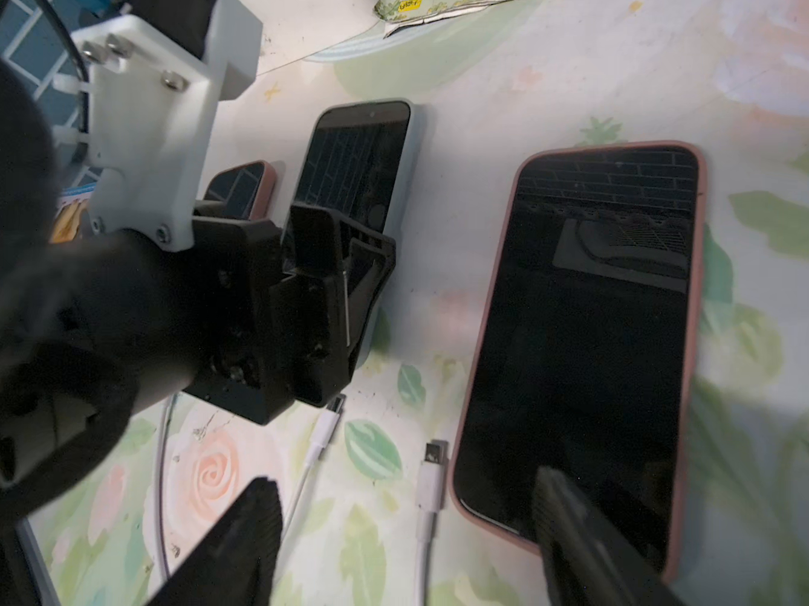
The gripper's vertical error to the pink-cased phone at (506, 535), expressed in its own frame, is 57 mm down.
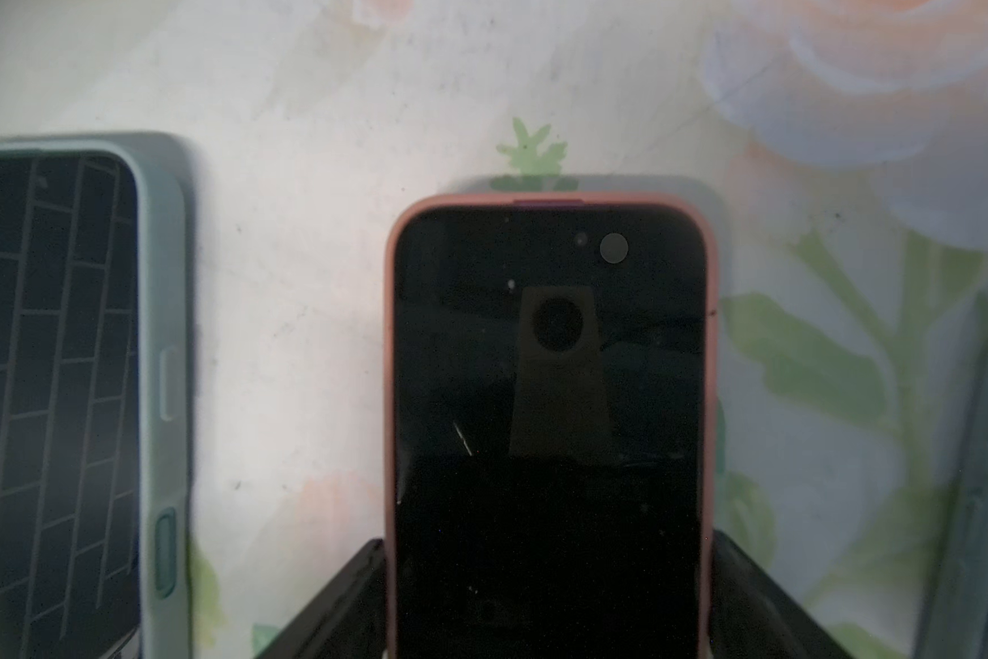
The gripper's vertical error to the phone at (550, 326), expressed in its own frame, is 50 mm up.
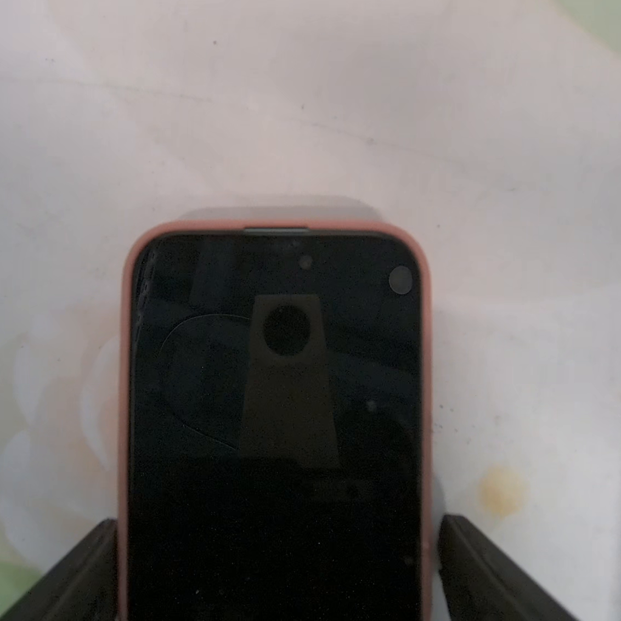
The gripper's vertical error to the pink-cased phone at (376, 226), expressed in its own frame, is 64 mm up.
